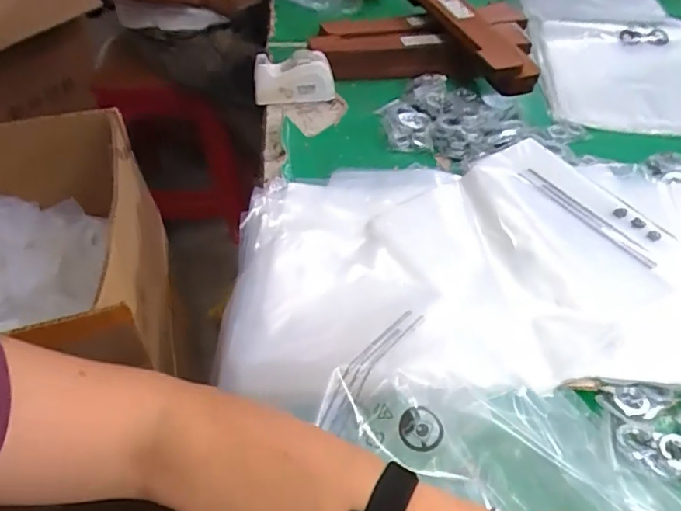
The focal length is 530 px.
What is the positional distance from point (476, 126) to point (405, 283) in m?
0.314

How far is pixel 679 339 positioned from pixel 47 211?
80.1 centimetres

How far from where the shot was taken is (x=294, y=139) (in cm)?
71.5

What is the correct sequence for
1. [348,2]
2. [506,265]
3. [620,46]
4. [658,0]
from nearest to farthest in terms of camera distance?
[506,265] → [620,46] → [348,2] → [658,0]

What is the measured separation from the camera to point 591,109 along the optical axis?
32.07 inches

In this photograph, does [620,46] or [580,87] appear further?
[620,46]

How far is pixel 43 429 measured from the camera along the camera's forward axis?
0.919 feet

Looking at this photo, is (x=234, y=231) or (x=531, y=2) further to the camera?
(x=234, y=231)

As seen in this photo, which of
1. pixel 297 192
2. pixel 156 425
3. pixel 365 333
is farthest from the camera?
pixel 297 192

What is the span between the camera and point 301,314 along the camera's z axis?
50.1 cm

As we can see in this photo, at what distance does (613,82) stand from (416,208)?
0.506 meters

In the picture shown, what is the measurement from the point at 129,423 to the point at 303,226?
0.324 m

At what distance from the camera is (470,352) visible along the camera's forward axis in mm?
449

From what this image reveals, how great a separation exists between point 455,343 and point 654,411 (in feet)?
0.575

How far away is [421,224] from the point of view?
1.926 feet

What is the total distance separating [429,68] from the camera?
873mm

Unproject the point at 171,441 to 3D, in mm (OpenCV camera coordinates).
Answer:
(-99, 109, 314)

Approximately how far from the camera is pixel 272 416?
34.7 cm

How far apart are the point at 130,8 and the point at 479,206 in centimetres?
77.2

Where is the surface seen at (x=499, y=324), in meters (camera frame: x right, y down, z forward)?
(0.143, 0.062, 0.479)

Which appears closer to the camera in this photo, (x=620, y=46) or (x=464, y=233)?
(x=464, y=233)

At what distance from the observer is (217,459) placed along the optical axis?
31.6 cm

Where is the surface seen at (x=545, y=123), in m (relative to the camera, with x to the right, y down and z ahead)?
(0.295, -0.189, 0.767)
